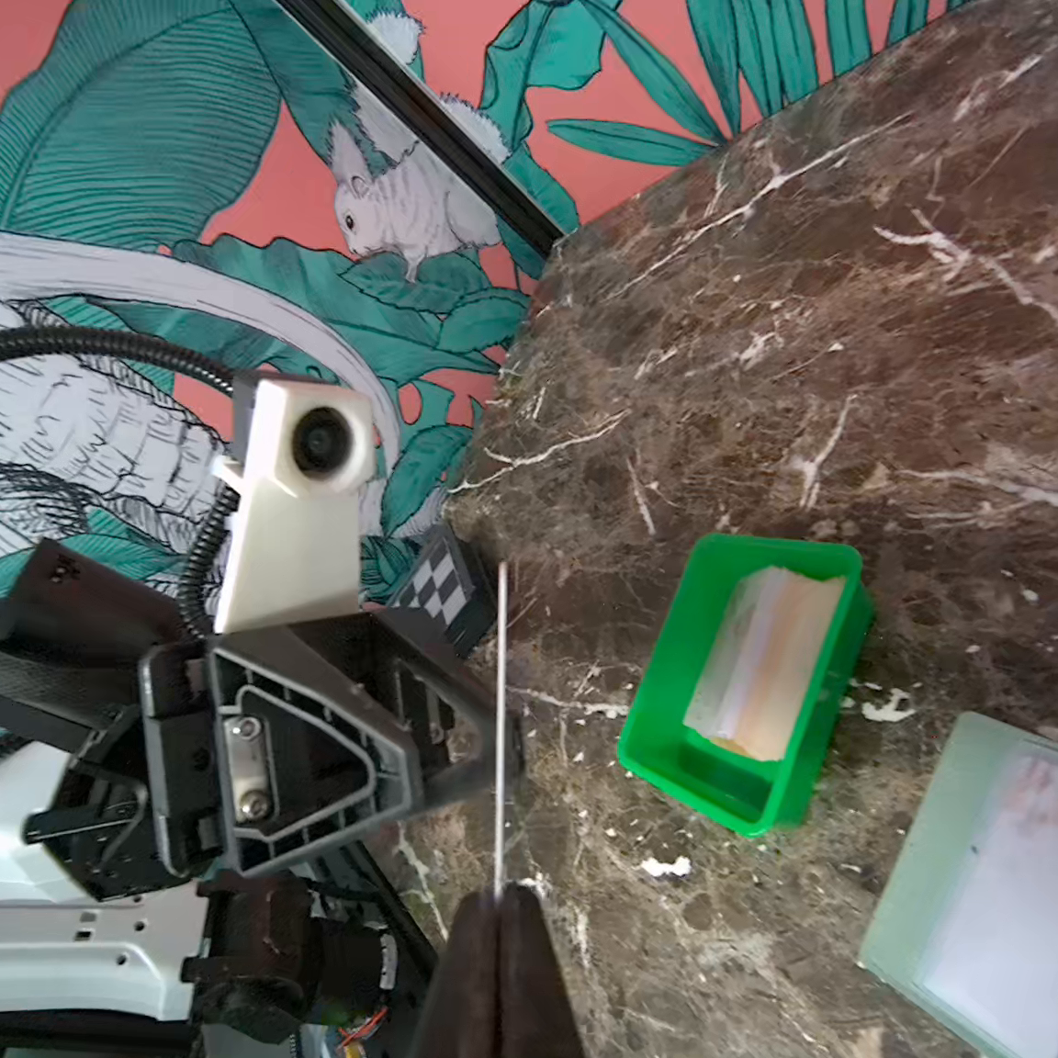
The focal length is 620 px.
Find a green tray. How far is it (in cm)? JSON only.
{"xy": [678, 748], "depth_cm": 35.0}
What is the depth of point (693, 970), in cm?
30.4
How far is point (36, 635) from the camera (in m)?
0.22
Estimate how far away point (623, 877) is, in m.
0.35
